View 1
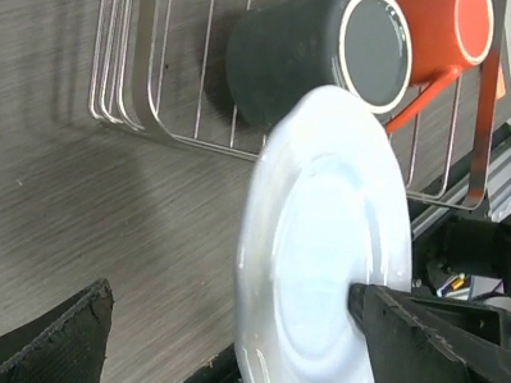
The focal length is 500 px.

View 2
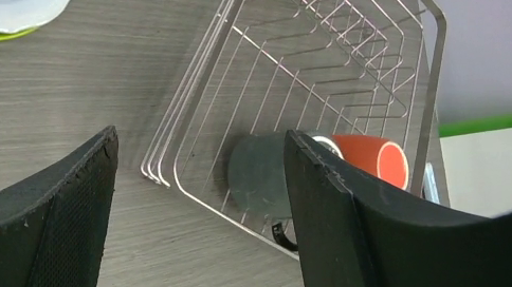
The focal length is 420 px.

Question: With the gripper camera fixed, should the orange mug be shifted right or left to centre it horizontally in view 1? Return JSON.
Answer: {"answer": "left"}

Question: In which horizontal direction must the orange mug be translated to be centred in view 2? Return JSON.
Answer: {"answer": "left"}

